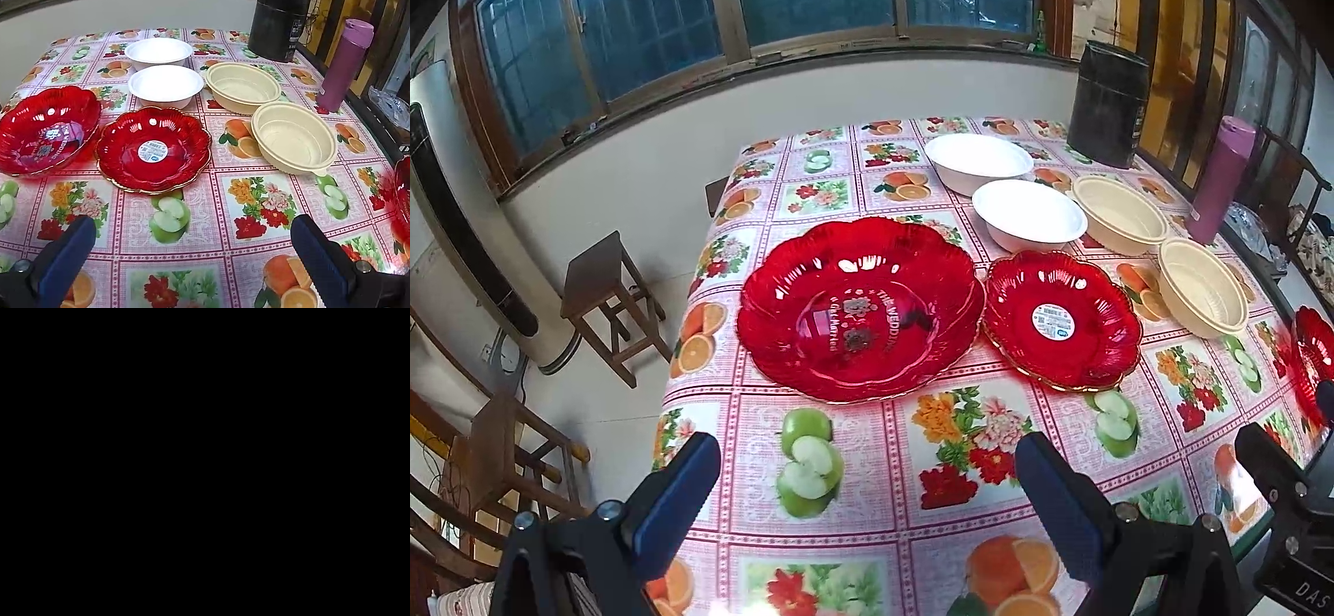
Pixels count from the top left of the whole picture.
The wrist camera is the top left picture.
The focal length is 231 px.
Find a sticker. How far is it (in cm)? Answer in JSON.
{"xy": [153, 150], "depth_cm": 33.6}
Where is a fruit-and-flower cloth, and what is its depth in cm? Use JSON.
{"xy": [192, 294], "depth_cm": 20.7}
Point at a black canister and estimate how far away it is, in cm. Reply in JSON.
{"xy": [280, 20], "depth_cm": 52.4}
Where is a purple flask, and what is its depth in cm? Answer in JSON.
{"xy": [344, 65], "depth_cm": 39.2}
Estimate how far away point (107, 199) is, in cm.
27.4
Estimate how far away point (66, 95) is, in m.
0.36
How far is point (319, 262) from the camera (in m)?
0.07
